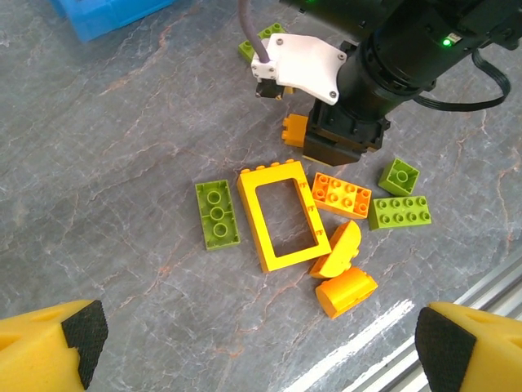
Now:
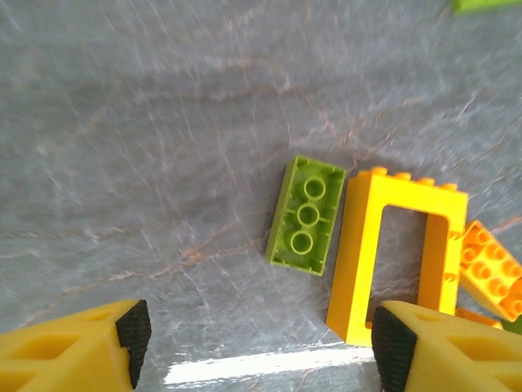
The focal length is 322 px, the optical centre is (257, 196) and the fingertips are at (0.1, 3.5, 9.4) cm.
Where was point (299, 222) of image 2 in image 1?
[214, 219]
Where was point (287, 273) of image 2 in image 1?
[225, 254]
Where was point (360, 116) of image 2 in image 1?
[226, 146]
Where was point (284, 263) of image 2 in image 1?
[215, 245]
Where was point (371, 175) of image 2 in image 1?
[240, 175]
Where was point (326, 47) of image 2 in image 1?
[189, 119]
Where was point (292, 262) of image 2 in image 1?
[220, 243]
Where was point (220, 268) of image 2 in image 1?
[184, 269]
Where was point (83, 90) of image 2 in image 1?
[58, 206]
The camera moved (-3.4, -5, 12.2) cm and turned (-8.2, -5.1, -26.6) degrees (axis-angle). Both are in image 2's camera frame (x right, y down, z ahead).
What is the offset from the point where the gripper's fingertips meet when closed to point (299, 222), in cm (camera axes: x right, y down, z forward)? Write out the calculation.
Match in image 1: (214, 219)
Lens distortion: small
Without the rotation = (214, 219) rotated by (8.2, 5.1, 26.6) degrees = (247, 159)
Disparity in y = 159 − 222 = -63 px
Pixels from centre = 159 − 196 = -37 px
Depth = (focal length × move down − pixels from centre × move ahead) / disparity = (322 × (-5) − (-37) × 12.2) / (-63) = (-1610 − (-451.4)) / (-63) = -1158.6 / (-63) = 18.4 cm
Right of the camera = (x − centre x) × depth / focal length = (299 − 257) × 18.4 / 322 = 2.4 cm
Down from the camera = (y − centre y) × depth / focal length = (222 − 196) × 18.4 / 322 = 1.5 cm
Offset = (right, down, depth) − fingertips = (2.4, 1.5, 18.4) − (0.1, 3.5, 9.4) = (2.3, -2.0, 9.0) cm
Between the fingers? no
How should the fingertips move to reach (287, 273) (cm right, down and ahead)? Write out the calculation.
Match in image 1: (225, 254)
Lens distortion: small
Without the rotation = (225, 254) rotated by (8.2, 5.1, 26.6) degrees = (241, 195)
Disparity in y = 195 − 273 = -78 px
Pixels from centre = 195 − 196 = -1 px
Depth = (focal length × move down − pixels from centre × move ahead) / disparity = (322 × (-5) − (-1) × 12.2) / (-78) = (-1610 − (-12.2)) / (-78) = -1597.8 / (-78) = 20.5 cm
Right of the camera = (x − centre x) × depth / focal length = (287 − 257) × 20.5 / 322 = 1.9 cm
Down from the camera = (y − centre y) × depth / focal length = (273 − 196) × 20.5 / 322 = 4.9 cm
Offset = (right, down, depth) − fingertips = (1.9, 4.9, 20.5) − (0.1, 3.5, 9.4) = (1.8, 1.4, 11.1) cm
Between the fingers? no
